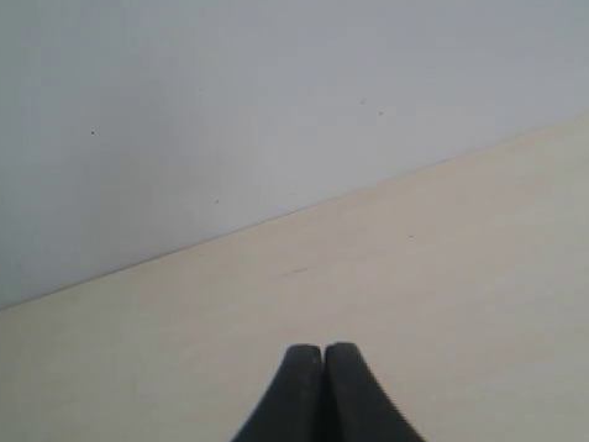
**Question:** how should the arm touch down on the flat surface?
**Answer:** come down slowly and make light contact so the dark fingertips don't scrape or mark it.

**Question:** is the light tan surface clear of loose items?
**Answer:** yes, there's nothing sitting on it that i can see.

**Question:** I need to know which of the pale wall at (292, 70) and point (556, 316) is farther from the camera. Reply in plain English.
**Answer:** The farther one is the pale wall at (292, 70).

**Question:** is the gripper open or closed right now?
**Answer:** it looks closed

